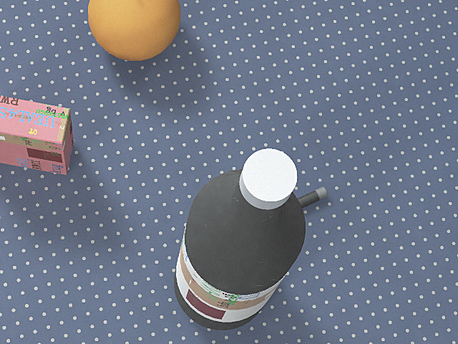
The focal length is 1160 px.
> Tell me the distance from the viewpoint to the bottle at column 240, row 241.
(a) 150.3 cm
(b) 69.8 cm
(b)
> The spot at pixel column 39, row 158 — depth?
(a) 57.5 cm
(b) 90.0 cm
(b)
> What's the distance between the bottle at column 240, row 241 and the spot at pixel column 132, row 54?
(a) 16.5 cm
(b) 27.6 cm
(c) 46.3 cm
(b)
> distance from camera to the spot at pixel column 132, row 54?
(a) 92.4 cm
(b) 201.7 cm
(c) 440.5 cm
(a)
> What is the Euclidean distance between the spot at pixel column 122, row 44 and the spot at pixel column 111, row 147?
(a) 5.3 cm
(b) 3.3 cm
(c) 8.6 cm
(c)
